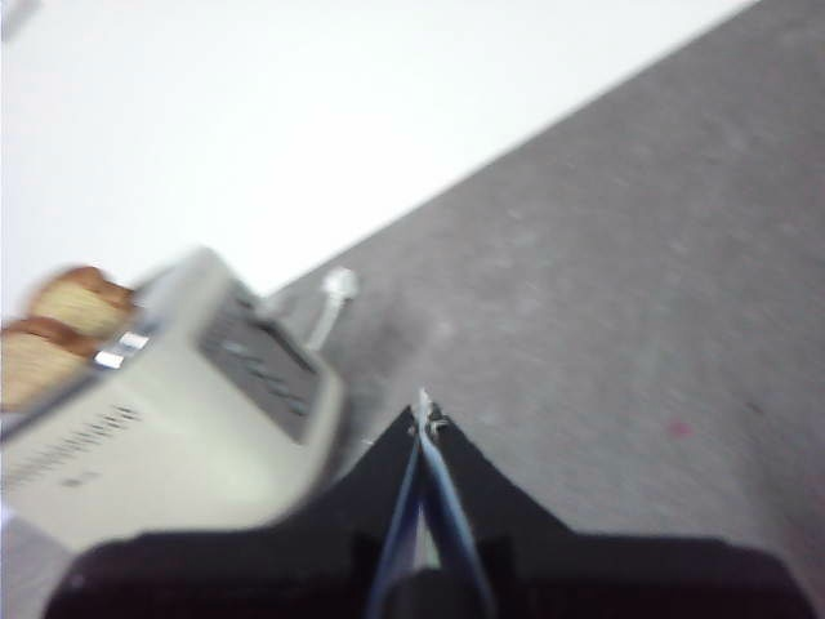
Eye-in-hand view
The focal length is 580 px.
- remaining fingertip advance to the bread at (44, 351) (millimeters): 238
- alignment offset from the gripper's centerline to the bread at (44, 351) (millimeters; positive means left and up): [251, -95]
